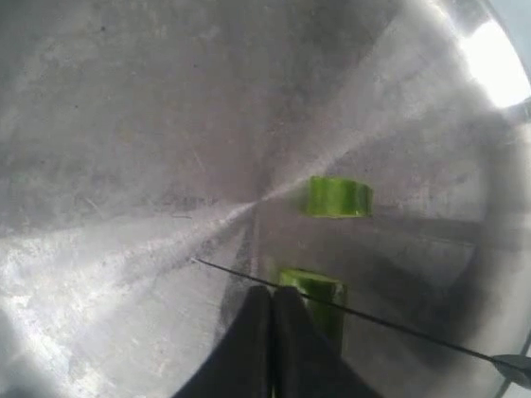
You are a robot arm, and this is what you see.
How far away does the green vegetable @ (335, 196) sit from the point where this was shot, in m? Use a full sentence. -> The z-distance from the camera to the green vegetable @ (335, 196) is 0.18 m.
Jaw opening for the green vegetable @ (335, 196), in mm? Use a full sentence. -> Measured across, the green vegetable @ (335, 196) comes to 15 mm.
